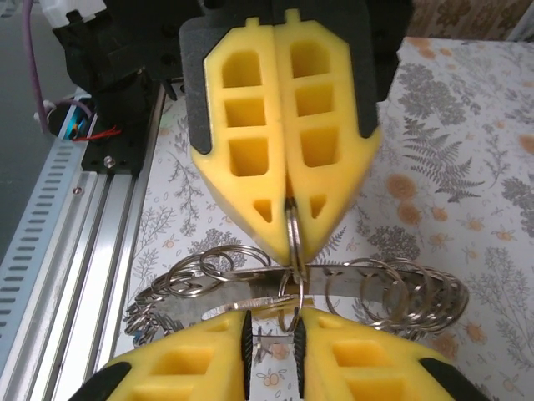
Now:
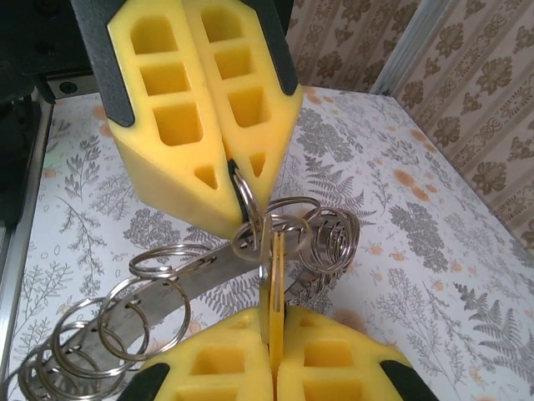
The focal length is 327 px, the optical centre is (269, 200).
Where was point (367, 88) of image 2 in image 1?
[503, 35]
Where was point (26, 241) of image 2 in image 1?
[144, 187]
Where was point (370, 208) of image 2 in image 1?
[476, 178]
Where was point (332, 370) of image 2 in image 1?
on the gripper
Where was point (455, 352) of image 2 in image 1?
out of view
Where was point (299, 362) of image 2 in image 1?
on the gripper
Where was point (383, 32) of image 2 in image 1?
out of view
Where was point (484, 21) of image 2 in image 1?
out of view
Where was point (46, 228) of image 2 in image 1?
[159, 177]
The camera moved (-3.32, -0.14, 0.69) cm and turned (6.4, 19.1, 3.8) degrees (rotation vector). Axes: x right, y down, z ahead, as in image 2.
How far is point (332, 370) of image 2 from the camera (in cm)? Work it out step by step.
In image 1: it moves with the camera, so can't triangulate
Estimated depth: about 6.0 cm
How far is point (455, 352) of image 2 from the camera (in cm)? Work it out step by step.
In image 1: out of view, so can't triangulate
Estimated depth: about 37.6 cm
